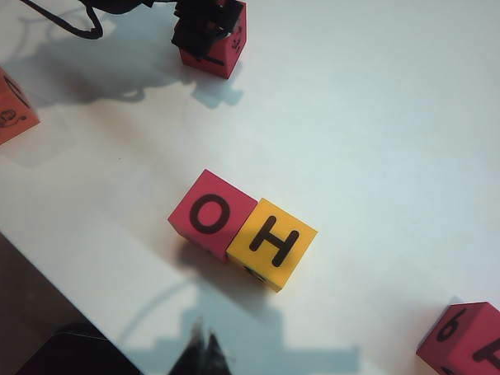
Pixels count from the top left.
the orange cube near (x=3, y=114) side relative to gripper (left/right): left
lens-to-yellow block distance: 27.8 cm
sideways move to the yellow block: right: 3.0 cm
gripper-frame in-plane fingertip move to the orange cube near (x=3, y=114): left: 20.8 cm, down: 3.2 cm
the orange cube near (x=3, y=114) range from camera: 33.6 cm
